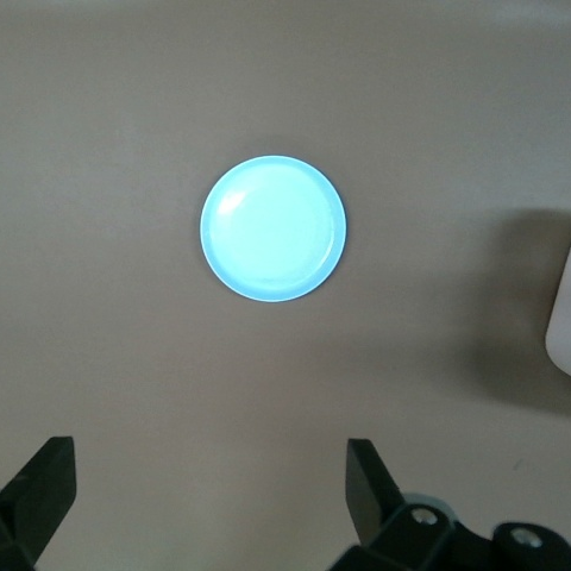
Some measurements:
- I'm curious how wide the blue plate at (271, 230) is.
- The blue plate at (271, 230) is approximately 18.7 cm in width.
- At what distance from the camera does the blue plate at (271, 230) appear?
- The blue plate at (271, 230) sits 59.9 cm from the camera.
